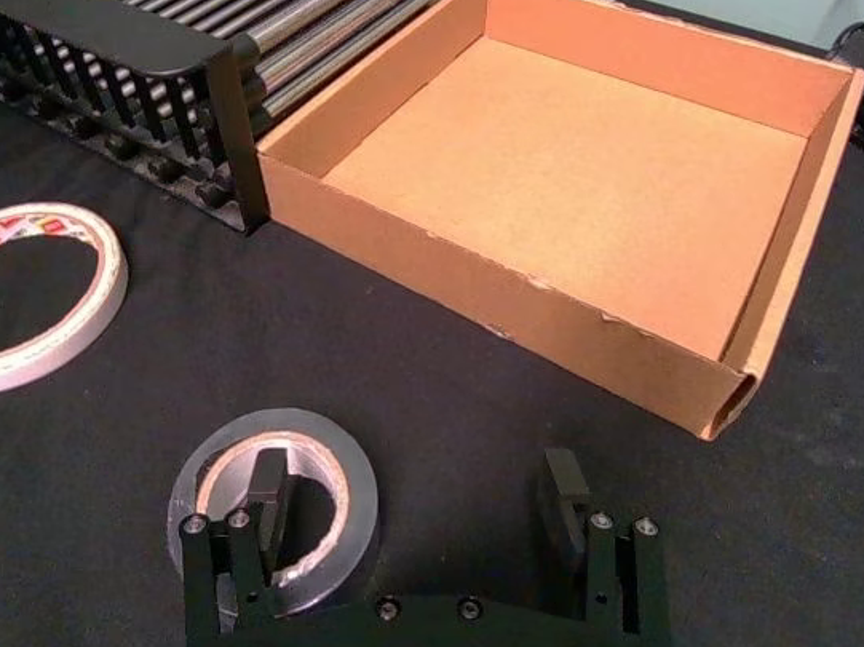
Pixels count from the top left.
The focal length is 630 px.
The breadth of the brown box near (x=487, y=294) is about 19.9 cm.
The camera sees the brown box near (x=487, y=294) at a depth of 22.9 cm.
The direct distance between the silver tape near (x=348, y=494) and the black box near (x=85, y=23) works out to 19.2 cm.
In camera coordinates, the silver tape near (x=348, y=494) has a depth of 18.9 cm.
